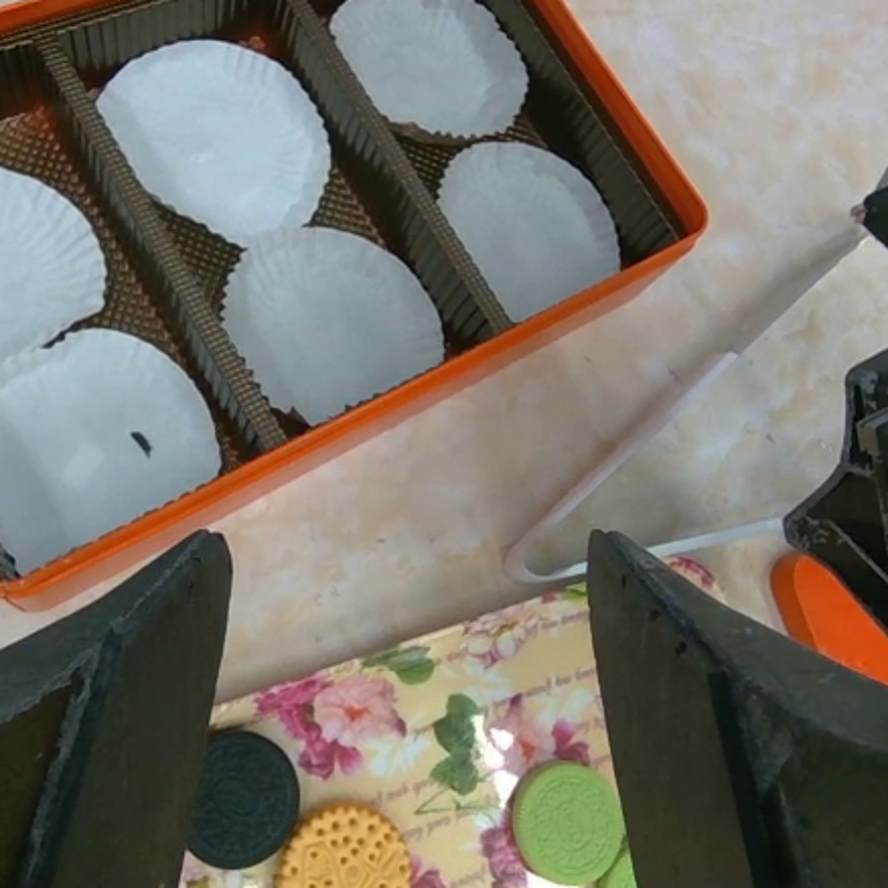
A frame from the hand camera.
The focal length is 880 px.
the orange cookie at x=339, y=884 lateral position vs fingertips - Left 2 cm.
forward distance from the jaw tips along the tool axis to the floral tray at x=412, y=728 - 5 cm.
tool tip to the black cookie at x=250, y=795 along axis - 2 cm.
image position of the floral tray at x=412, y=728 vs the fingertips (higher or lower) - Lower.
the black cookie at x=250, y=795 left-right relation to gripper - Left.
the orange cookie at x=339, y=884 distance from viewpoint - 31 cm.
